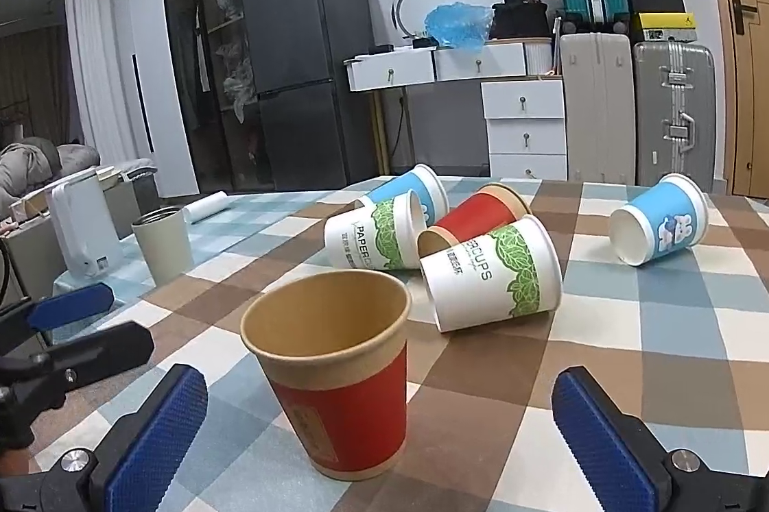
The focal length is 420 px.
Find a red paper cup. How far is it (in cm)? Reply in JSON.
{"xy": [327, 336], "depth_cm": 22.7}
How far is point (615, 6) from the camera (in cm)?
135.5
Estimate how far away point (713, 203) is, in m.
0.457
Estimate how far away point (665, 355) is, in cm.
23.3
